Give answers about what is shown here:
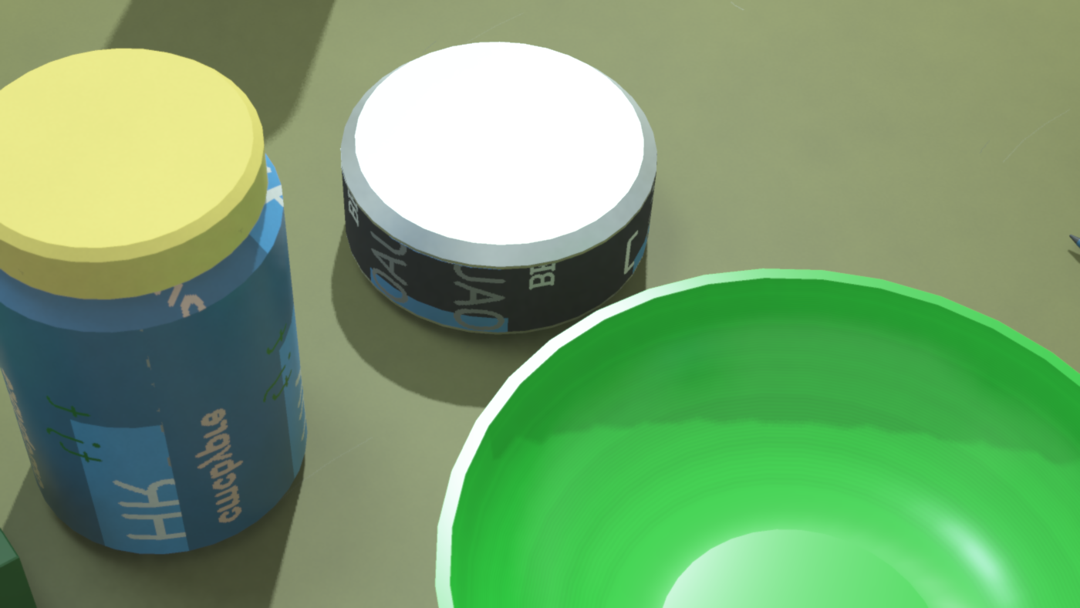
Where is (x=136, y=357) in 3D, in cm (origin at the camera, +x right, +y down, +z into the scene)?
(-8.2, 1.1, 35.6)

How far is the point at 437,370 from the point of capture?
0.46 meters

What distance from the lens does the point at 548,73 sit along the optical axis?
0.48 meters

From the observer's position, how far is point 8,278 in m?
0.35

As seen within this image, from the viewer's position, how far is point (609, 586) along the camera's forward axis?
16.19 inches

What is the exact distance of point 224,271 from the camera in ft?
1.17

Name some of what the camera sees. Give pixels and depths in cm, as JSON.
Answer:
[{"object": "can", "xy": [497, 187], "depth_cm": 45.3}]

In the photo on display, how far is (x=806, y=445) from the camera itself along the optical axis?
435 millimetres

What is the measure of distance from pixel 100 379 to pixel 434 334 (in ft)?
0.40

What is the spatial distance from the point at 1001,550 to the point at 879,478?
0.03m

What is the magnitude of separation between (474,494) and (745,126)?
180mm

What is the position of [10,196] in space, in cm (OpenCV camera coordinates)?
(-10.5, -2.1, 34.5)

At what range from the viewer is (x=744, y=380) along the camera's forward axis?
17.13 inches

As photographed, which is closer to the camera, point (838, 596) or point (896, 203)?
point (838, 596)

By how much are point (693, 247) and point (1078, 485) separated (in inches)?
5.09

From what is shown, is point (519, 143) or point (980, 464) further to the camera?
point (519, 143)

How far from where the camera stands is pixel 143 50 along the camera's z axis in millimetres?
374

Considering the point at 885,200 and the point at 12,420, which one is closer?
the point at 12,420
